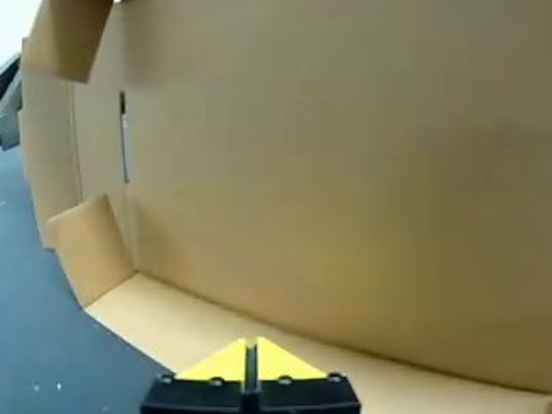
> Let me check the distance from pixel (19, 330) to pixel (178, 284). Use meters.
about 0.082 m
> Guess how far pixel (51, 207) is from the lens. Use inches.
about 7.0 in
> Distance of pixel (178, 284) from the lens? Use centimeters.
about 15.3 cm
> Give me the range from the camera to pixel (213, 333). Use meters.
about 0.131 m
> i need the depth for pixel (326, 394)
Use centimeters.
about 7.5 cm
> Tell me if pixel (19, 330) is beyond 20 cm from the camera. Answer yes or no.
no
